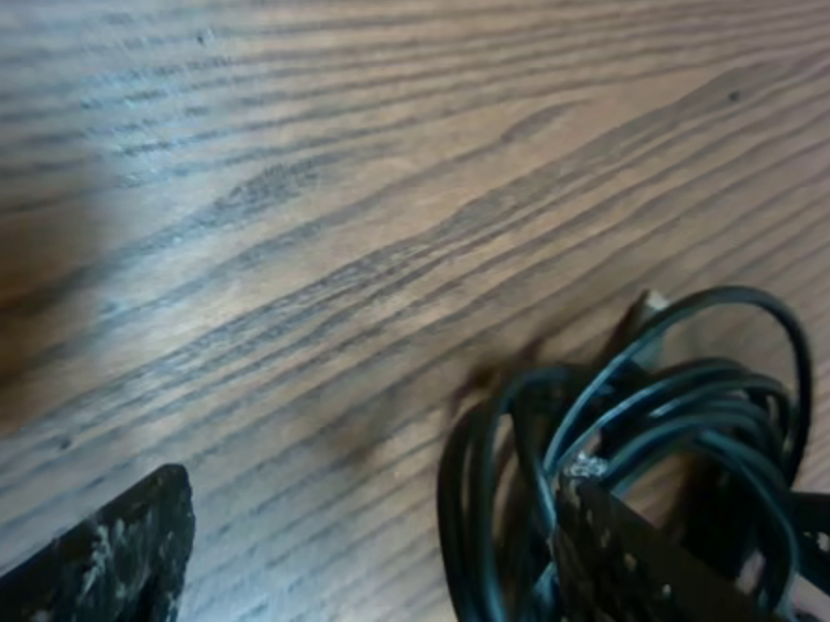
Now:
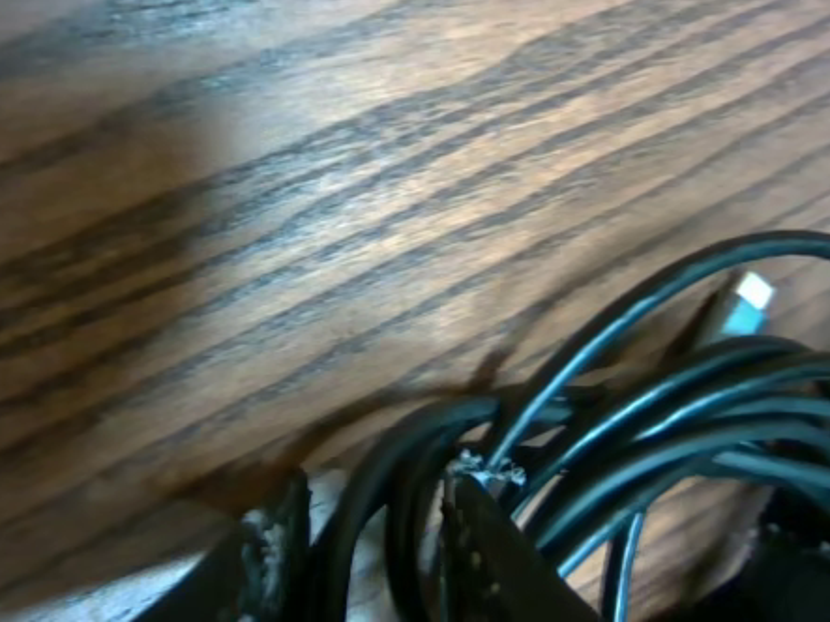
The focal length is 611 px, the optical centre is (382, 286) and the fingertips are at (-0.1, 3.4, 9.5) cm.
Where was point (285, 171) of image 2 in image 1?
[317, 295]
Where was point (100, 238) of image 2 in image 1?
[206, 344]
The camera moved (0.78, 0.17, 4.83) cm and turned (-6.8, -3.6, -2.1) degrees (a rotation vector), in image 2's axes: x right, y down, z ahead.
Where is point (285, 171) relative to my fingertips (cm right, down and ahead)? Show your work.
In image 1: (317, 295)
Lens distortion: small
Corrected for the turn = (317, 295) rotated by (6.8, 3.6, 2.1) degrees = (356, 221)
Parallax in x = 356 - 285 = 71 px
Pixels from centre = 356 - 382 = -26 px
Depth = (focal length · move right - pixels from centre · move ahead) / parallax = (611 · 0.78 - (-26) · 4.83) / 71 = (476.58 - (-125.58)) / 71 = 602.16 / 71 = 8.5 cm
Right of the camera = (x - centre x) · depth / focal length = (285 - 382) · 8.5 / 611 = -1.3 cm
Down from the camera = (y - centre y) · depth / focal length = (171 - 286) · 8.5 / 611 = -1.6 cm
Offset = (right, down, depth) - fingertips = (-1.3, -1.6, 8.5) - (-0.1, 3.4, 9.5) = (-1.2, -5.0, -1.0) cm
Would the fingertips close on that exact spot? no
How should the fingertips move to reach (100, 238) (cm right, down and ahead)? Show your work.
In image 1: (206, 344)
Lens distortion: small
Corrected for the turn = (206, 344) rotated by (6.8, 3.6, 2.1) degrees = (247, 265)
Parallax in x = 247 - 100 = 147 px
Pixels from centre = 247 - 382 = -135 px
Depth = (focal length · move right - pixels from centre · move ahead) / parallax = (611 · 0.78 - (-135) · 4.83) / 147 = (476.58 - (-652.05)) / 147 = 1128.63 / 147 = 7.7 cm
Right of the camera = (x - centre x) · depth / focal length = (100 - 382) · 7.7 / 611 = -3.6 cm
Down from the camera = (y - centre y) · depth / focal length = (238 - 286) · 7.7 / 611 = -0.6 cm
Offset = (right, down, depth) - fingertips = (-3.6, -0.6, 7.7) - (-0.1, 3.4, 9.5) = (-3.5, -4.0, -1.8) cm
Would the fingertips close on that exact spot? no
